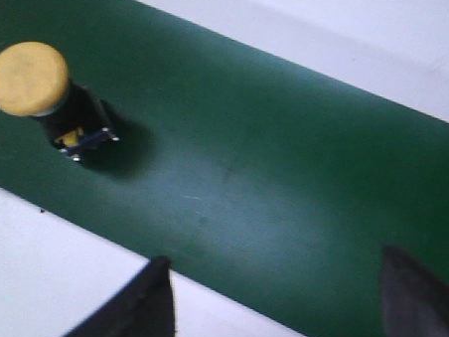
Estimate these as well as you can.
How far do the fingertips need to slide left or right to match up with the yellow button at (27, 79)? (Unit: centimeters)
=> 11.6cm to the left
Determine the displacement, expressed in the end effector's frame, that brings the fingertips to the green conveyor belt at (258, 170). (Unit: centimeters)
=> 1.0cm to the left, 3.9cm down, 17.3cm forward
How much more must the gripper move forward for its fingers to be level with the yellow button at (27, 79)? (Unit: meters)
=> 0.131m
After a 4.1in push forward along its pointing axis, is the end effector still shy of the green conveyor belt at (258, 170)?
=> yep
